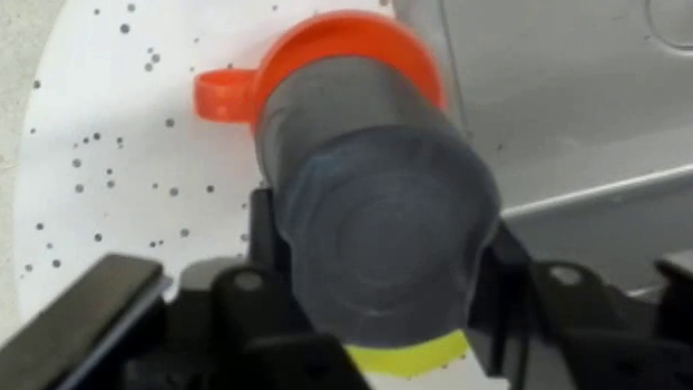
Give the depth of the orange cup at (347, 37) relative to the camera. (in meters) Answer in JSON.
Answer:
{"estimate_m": 0.224}
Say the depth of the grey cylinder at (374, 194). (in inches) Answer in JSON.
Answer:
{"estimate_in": 5.9}
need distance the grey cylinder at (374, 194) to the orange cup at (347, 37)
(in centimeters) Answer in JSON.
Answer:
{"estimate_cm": 8.6}
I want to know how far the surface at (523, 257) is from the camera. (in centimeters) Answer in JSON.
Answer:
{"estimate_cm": 14.5}
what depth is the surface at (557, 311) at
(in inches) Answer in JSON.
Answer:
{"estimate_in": 5.0}
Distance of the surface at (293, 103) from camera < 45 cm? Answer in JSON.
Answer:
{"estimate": true}
